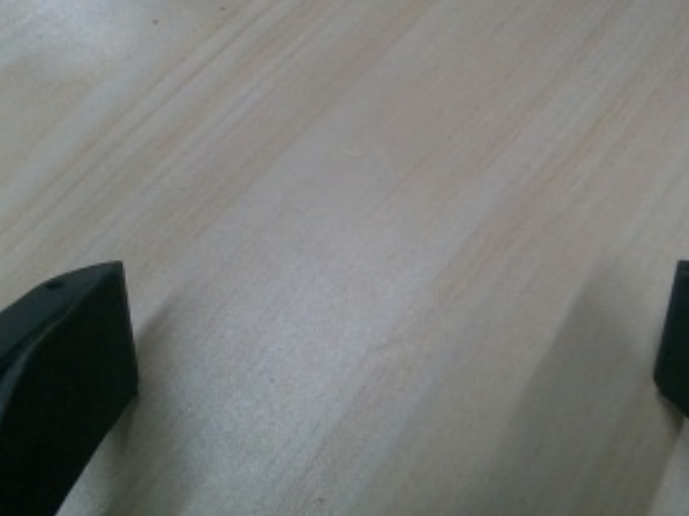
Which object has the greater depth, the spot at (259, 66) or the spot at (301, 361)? the spot at (259, 66)
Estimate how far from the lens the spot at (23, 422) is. 2.6 inches
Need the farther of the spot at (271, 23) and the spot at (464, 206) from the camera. the spot at (271, 23)
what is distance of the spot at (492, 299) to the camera 5.4 inches
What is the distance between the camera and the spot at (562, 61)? 6.8 inches
